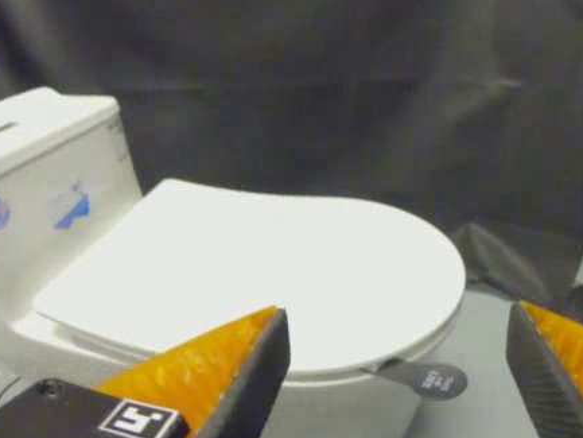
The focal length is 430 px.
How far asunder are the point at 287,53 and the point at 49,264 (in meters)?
0.78

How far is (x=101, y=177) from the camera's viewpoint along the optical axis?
556 millimetres

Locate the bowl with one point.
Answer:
[338,434]

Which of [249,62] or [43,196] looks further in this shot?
[249,62]

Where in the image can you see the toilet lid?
(264, 272)

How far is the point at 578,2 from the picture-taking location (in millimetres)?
644

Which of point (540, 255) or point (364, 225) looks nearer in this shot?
point (364, 225)

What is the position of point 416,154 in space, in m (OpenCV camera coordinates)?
(0.317, -0.187, 1.061)

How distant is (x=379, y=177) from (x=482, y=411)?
719 millimetres

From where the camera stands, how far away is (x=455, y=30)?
2.819ft

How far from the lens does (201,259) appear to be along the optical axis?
517 millimetres

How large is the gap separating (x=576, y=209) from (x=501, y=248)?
233 mm

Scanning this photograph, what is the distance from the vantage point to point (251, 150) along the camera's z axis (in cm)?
113.0

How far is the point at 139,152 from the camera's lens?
1.19 meters

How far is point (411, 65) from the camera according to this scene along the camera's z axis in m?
0.94

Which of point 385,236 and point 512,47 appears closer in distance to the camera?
point 385,236

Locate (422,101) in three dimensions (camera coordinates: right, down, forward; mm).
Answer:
(313, -325, 984)

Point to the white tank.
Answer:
(2, 192)

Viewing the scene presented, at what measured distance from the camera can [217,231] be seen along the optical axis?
0.58m

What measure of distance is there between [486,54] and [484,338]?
743 millimetres
